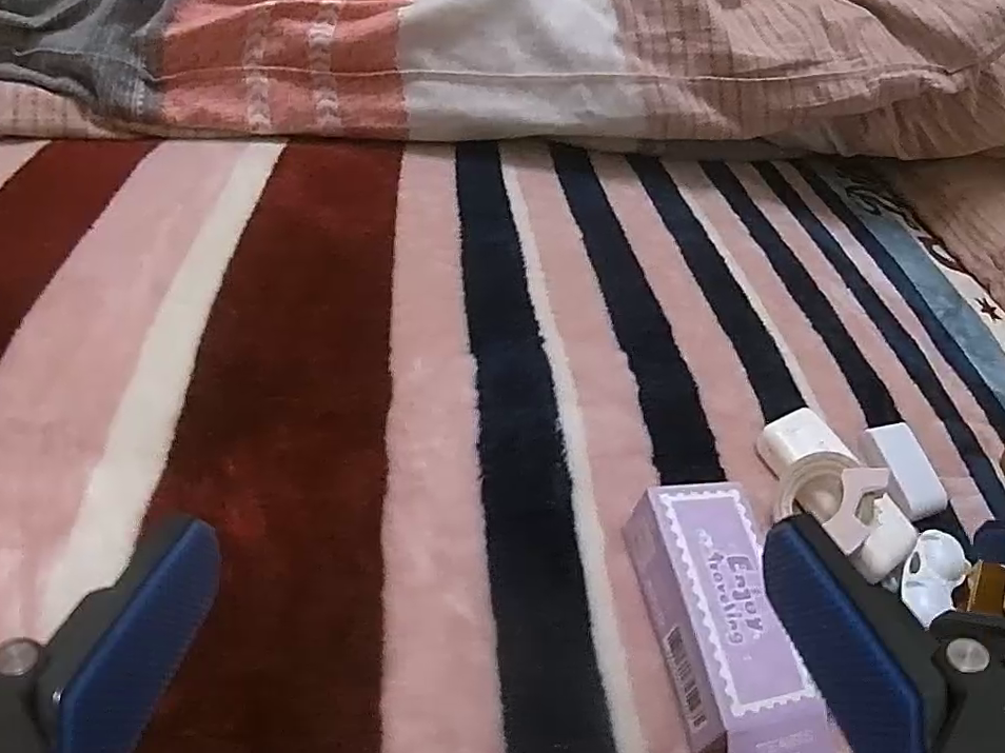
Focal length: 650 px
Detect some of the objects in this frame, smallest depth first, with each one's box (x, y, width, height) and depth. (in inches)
- white plastic device: [900, 531, 69, 97]; 7.9 in
- white plastic device: [757, 409, 161, 173]; 8.9 in
- white plastic device: [860, 423, 89, 98]; 9.8 in

